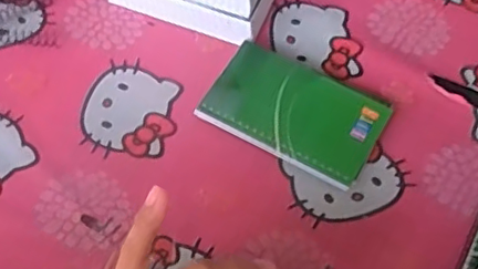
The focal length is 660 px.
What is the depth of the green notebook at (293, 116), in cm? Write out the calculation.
Opposite edges: (217, 78), (372, 151)
Real size: about 13.2 cm
Size in pixels = sqrt((372 - 217)^2 + (151 - 78)^2) = 171 px
Depth = focal length * real size / size in pixels = 660 * 13.2 / 171 = 50.9 cm
